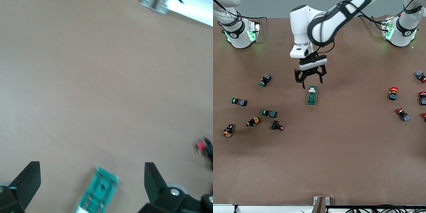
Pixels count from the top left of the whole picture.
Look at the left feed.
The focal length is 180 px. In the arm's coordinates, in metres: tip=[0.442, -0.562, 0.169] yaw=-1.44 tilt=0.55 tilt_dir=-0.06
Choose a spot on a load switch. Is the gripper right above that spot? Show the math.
Load switch: at (100, 192)
Going straight down, the gripper lands at: (87, 181)
Offset right in the picture ≈ 0.019 m
Offset up in the picture ≈ -0.019 m
Picture right, in the arm's axes = (cos(yaw), sin(yaw)) = (cos(-1.44), sin(-1.44)) = (0.130, -0.991)
Picture up, in the arm's axes = (-sin(yaw), cos(yaw)) = (0.991, 0.130)
Move = offset right × picture right + offset up × picture up = 0.019 × (0.130, -0.991) + (-0.019) × (0.991, 0.130) = (-0.016, -0.021) m
New position = tip + move = (0.442, -0.562) + (-0.016, -0.021) = (0.426, -0.583) m
Length of the move = √((-0.016)² + (-0.021)²) = 0.026 m
Lined up (within 0.02 m)? 0.026 ≥ 0.02, so no
